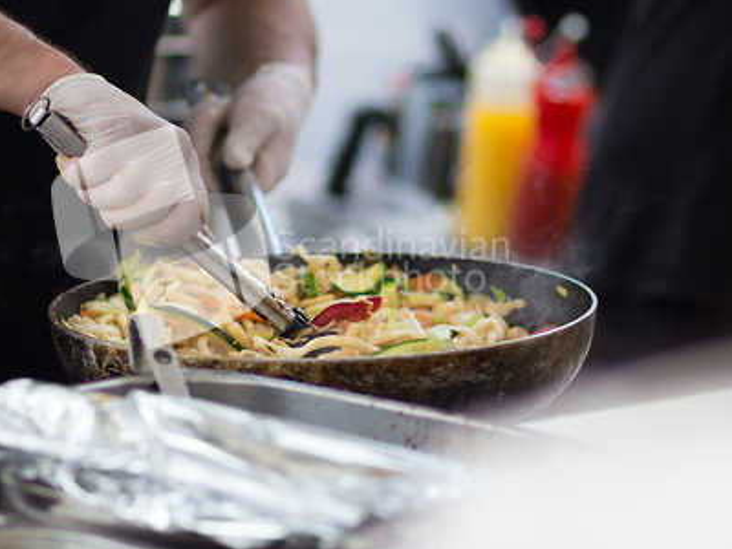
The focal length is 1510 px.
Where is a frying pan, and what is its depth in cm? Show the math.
Location: (405, 376)
Opposite edges: (59, 348), (592, 337)
Size in the image = sqrt((592 - 59)^2 + (348 - 337)^2) = 533 px
Real size: about 40.2 cm
Depth = focal length * real size / size in the image = 1510 * 40.2 / 533 = 113.9 cm
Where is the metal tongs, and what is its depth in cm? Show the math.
Location: (194, 246)
Opposite edges: (30, 107), (308, 330)
Size in the image = sqrt((308 - 30)^2 + (330 - 107)^2) = 356 px
Real size: about 29.9 cm
Depth = focal length * real size / size in the image = 1510 * 29.9 / 356 = 126.8 cm
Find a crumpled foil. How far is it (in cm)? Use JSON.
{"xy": [178, 460], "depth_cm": 87.9}
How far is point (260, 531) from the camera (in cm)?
84.7
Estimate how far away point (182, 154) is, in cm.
130.1
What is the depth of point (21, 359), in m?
1.641
